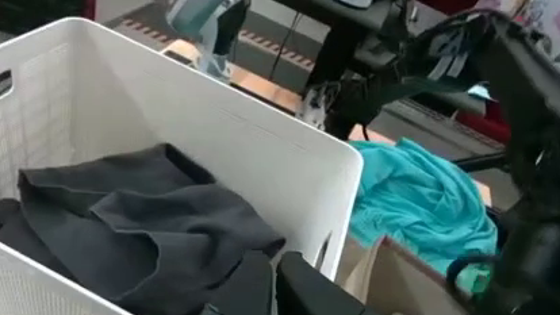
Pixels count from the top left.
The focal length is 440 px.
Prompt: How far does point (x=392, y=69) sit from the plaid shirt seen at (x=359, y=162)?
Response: Not in view.

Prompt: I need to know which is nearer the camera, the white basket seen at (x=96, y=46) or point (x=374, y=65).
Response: The white basket seen at (x=96, y=46).

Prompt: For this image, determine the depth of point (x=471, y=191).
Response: Approx. 30.5 inches.

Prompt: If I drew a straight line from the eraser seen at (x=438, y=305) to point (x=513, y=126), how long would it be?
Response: Eraser not visible.

